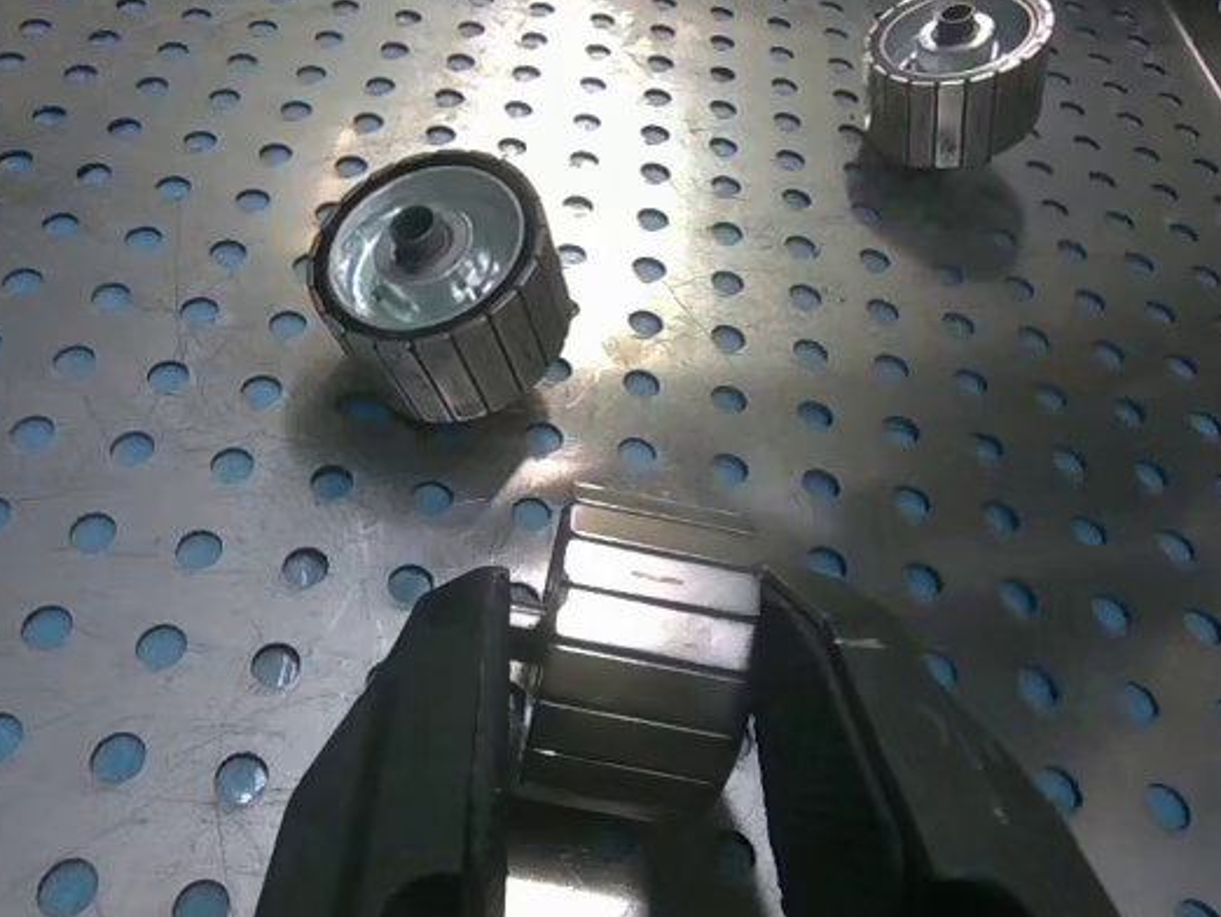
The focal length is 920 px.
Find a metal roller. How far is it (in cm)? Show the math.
Pixel: (955, 57)
Edges: (866, 74), (1044, 74)
Apparent span = 1044 − 866 = 178 px
Real span ≈ 3.3 cm
Distance = focal length × real span ÷ apparent span = 920 × 3.3 ÷ 178 = 17.1 cm
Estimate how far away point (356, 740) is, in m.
0.071
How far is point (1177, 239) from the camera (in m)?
0.190
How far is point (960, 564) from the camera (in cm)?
13.7
